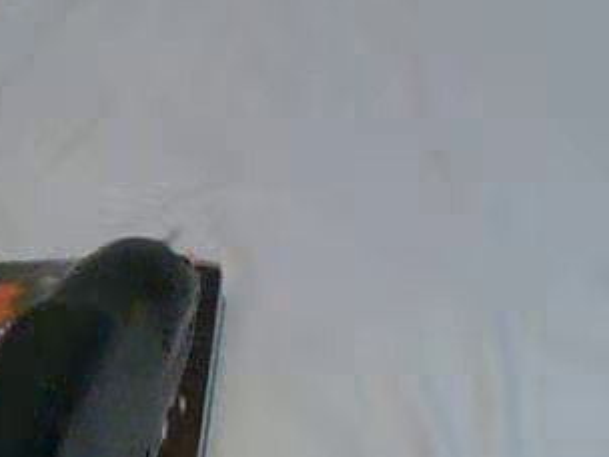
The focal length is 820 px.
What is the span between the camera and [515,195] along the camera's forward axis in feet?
1.373

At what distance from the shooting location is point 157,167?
440mm

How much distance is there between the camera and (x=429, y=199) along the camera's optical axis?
415 mm

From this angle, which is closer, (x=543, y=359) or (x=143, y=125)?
(x=543, y=359)

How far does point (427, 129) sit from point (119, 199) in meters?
0.182

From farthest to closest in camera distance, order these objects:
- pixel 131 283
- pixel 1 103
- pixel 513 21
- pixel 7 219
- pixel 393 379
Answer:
pixel 513 21, pixel 1 103, pixel 7 219, pixel 393 379, pixel 131 283

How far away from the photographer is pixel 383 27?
1.971 ft

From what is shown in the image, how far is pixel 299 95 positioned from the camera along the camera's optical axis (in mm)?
513

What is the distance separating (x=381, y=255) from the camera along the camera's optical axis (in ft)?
1.229

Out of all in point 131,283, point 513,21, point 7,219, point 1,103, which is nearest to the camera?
point 131,283

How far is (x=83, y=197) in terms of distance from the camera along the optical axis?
414 mm

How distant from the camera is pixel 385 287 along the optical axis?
35.4 centimetres

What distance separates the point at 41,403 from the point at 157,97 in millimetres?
456

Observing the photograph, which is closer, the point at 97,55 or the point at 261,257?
the point at 261,257

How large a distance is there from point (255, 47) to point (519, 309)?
308 mm

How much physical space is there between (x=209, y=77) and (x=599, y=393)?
331 millimetres

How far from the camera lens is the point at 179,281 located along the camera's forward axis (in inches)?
4.03

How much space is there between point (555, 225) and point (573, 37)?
0.822ft

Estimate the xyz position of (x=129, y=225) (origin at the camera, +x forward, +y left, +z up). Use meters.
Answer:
(0.395, 0.082, 0.001)

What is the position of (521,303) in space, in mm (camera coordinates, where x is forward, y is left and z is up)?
(343, -94, -33)

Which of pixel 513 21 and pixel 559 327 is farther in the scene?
pixel 513 21

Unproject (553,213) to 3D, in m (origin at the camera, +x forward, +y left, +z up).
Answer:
(0.403, -0.127, 0.007)
